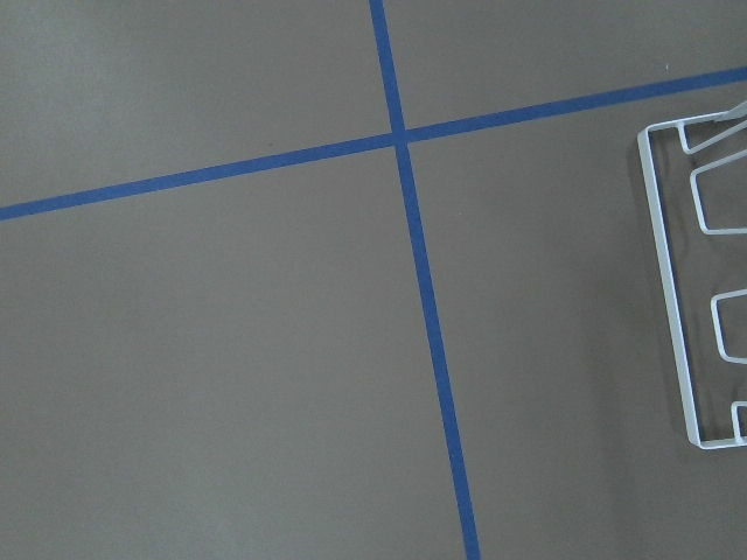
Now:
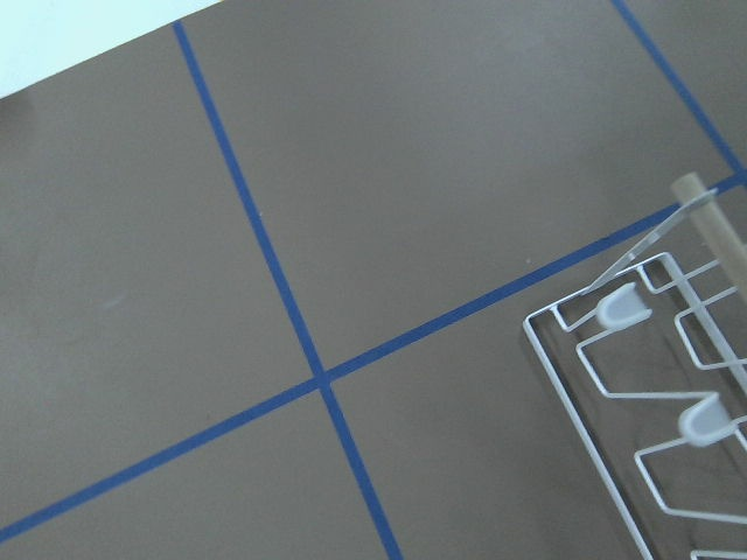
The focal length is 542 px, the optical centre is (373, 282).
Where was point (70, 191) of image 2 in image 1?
out of view
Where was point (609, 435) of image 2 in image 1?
[690, 274]
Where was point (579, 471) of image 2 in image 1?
[645, 300]
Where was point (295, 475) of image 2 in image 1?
[349, 228]
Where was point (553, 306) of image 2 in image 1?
[680, 122]
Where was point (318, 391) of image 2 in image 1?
[392, 148]
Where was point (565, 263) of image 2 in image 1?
[709, 79]
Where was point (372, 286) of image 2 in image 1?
[483, 49]
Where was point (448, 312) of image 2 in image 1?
[560, 100]
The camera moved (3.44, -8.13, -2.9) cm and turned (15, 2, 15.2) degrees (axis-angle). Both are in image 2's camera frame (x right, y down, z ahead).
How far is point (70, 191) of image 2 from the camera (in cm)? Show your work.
In image 1: out of view, so can't triangulate
Depth ≈ 52.0 cm
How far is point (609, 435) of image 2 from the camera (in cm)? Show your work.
In image 1: (690, 274)
Lens distortion: small
Corrected for the turn = (690, 274) rotated by (-15, -2, -15.2) degrees = (674, 334)
Shift in y = 334 - 435 = -101 px
Pixels from centre = 334 - 282 = 52 px
Depth = (focal length * move down - pixels from centre * move ahead) / shift = (542 * (-8.13) - 52 * (-2.9)) / (-101) = (-4406.46 - (-150.8)) / (-101) = -4255.66 / (-101) = 42.1 cm
